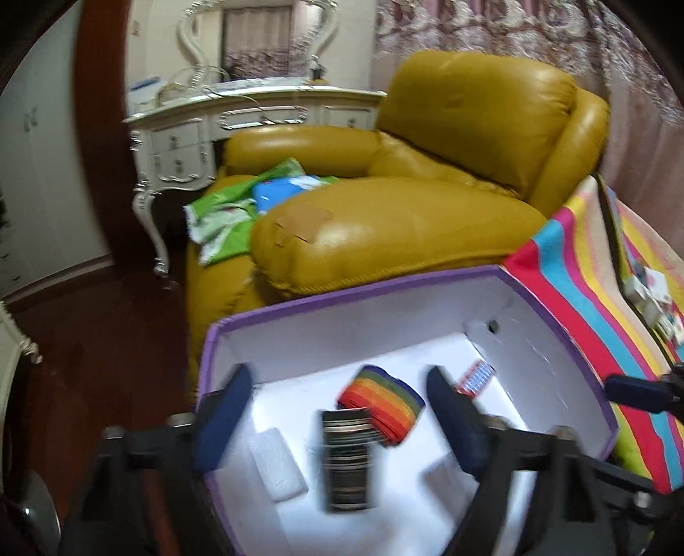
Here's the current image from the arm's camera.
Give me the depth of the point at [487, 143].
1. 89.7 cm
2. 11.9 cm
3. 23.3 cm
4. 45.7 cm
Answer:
4. 45.7 cm
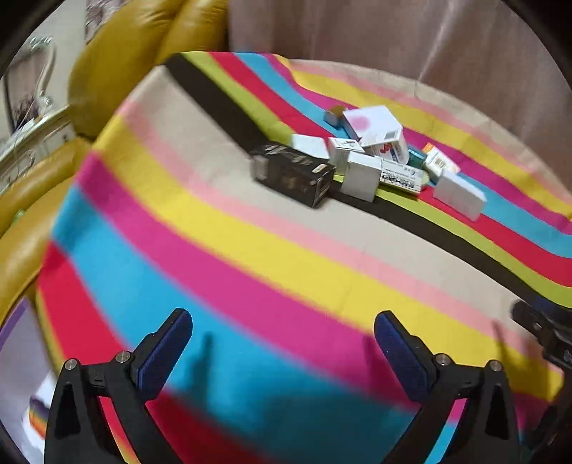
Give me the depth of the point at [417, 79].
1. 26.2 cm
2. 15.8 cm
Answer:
1. 26.2 cm
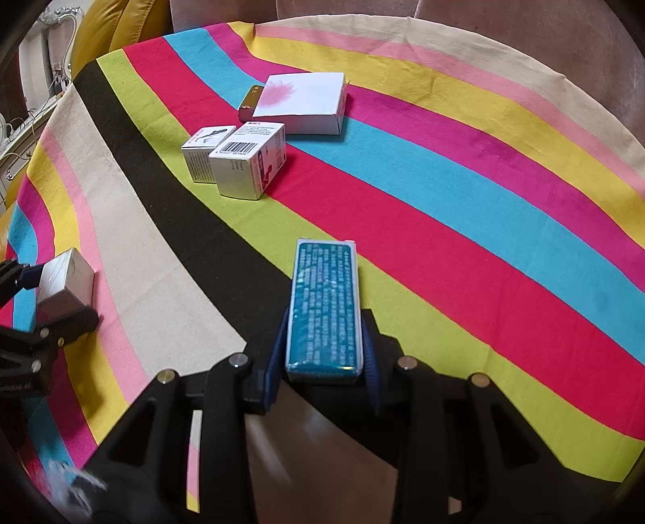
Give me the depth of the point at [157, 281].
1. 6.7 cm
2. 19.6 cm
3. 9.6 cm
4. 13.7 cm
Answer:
4. 13.7 cm
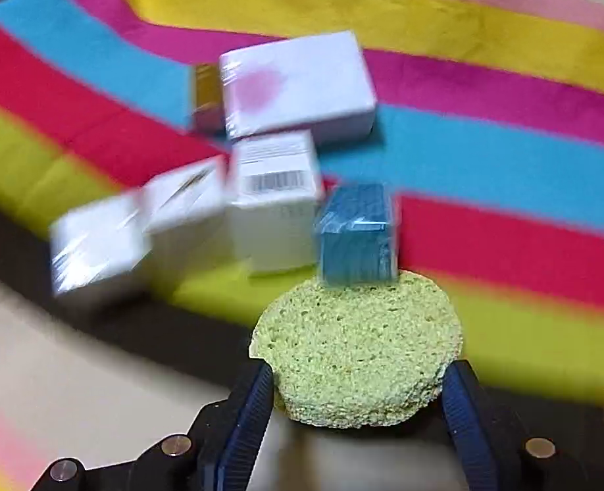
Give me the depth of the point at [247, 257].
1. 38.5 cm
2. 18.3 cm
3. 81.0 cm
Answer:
2. 18.3 cm
